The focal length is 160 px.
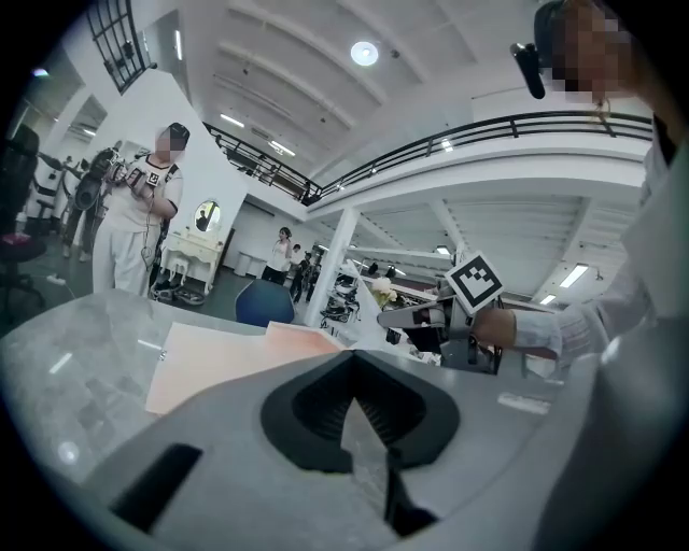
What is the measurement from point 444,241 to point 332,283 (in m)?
2.750

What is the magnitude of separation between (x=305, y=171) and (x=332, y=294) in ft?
23.703

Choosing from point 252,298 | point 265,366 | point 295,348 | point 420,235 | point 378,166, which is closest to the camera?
point 265,366

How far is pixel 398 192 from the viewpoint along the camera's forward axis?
82.80 inches

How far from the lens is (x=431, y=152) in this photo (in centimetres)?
205.2

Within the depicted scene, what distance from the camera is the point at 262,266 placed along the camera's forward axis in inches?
197.08

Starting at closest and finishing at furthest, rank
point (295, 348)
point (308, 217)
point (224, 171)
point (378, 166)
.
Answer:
1. point (295, 348)
2. point (224, 171)
3. point (378, 166)
4. point (308, 217)

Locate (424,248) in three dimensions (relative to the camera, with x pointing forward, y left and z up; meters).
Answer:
(4.358, -2.159, 0.682)

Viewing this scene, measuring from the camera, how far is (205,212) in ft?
7.364

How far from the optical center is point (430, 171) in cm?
175.9

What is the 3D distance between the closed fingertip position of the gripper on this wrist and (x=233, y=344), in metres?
0.462

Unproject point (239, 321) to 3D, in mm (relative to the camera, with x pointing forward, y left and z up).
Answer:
(1037, 800, -363)

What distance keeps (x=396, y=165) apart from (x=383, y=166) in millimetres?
539

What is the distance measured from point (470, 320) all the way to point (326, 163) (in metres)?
7.170

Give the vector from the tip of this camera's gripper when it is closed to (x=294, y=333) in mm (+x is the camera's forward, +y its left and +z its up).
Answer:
(457, 210, -175)

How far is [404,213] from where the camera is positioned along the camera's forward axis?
305.8 centimetres

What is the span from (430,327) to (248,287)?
4.046 feet

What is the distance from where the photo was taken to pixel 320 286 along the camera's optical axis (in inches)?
113.53

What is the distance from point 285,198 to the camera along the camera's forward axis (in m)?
4.348

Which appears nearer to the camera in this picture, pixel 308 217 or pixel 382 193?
pixel 382 193

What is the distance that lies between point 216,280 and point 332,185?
13.875 feet

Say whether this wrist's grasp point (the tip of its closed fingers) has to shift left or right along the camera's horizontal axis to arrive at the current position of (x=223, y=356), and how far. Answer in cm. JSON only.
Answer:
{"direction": "left", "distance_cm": 31.8}

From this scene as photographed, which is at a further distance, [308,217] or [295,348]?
[308,217]

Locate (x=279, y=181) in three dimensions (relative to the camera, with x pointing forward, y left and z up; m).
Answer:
(4.445, 2.150, 2.818)

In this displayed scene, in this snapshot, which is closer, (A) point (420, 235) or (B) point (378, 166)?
(B) point (378, 166)

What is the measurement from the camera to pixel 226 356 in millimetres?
323

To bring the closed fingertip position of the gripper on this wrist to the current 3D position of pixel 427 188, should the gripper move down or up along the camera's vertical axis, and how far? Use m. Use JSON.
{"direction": "up", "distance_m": 1.069}
